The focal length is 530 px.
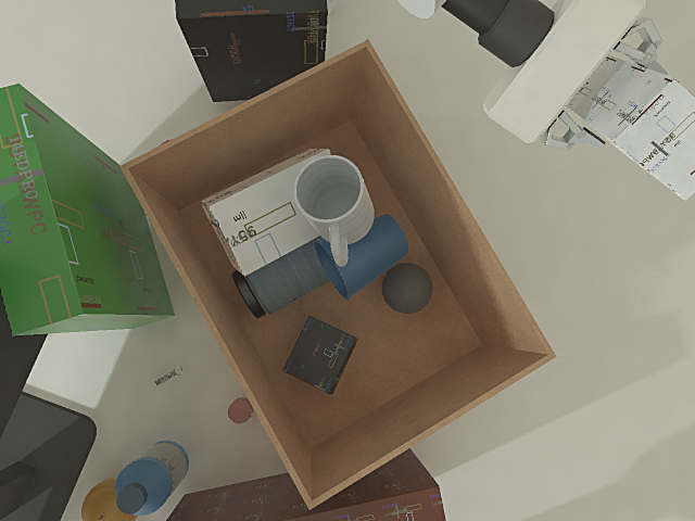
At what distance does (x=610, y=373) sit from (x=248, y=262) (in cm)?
55.8

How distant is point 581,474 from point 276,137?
64.6 cm

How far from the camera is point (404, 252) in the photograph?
0.659 meters

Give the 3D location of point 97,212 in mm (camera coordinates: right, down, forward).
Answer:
(-265, -51, 561)

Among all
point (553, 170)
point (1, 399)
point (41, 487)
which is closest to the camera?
point (1, 399)

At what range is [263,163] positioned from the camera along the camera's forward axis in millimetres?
771

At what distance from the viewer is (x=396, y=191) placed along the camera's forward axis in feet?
2.535

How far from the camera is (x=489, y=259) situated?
0.578 meters

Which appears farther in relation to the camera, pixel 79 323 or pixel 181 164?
pixel 181 164

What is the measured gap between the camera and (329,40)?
81.4cm

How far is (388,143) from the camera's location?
693mm

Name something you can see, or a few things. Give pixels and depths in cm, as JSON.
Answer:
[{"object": "cup", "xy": [365, 256], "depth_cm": 63.0}, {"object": "ball", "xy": [407, 288], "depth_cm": 70.7}, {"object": "box", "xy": [643, 119], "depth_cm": 44.4}]

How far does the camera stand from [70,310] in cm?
44.5

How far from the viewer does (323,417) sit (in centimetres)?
75.0

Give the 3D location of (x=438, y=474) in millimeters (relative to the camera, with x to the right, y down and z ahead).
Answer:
(129, 305, 756)

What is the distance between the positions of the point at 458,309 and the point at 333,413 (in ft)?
0.768

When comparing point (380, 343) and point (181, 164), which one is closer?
point (181, 164)

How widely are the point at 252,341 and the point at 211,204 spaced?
0.753 ft
